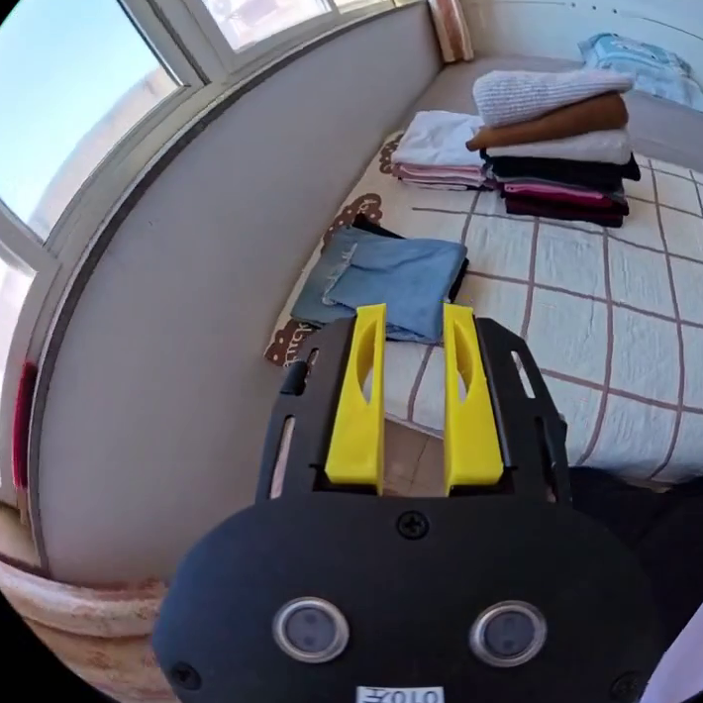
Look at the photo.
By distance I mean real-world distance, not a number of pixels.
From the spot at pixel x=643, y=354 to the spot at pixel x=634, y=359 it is 1 inch.
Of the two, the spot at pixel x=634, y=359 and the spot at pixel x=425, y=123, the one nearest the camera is the spot at pixel x=634, y=359.
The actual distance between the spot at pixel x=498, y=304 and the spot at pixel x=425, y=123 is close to 29 inches.
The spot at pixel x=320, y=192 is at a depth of 39 inches.
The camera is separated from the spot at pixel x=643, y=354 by 15 inches.
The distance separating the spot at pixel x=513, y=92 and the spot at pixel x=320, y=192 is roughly 31 inches.
